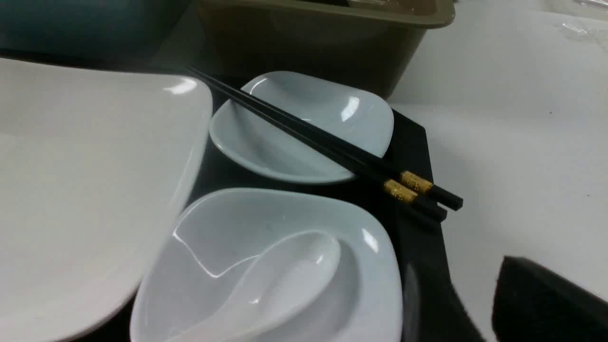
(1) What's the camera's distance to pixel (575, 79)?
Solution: 46.0 centimetres
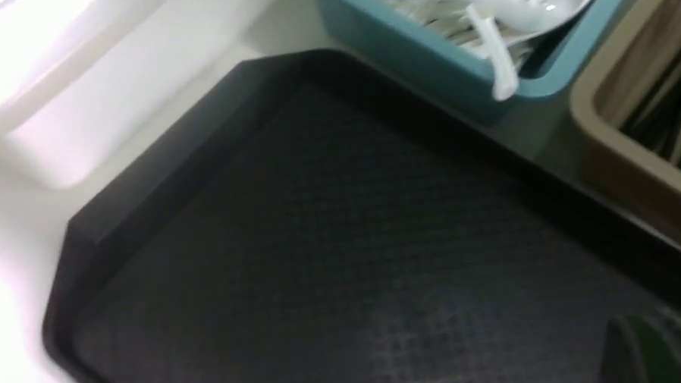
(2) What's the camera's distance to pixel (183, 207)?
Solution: 48.1 centimetres
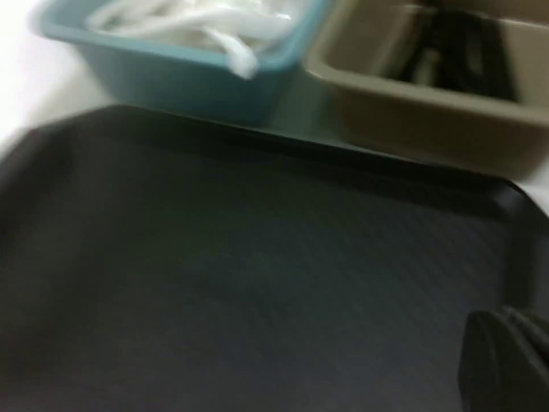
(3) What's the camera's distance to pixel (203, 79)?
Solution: 42.6 centimetres
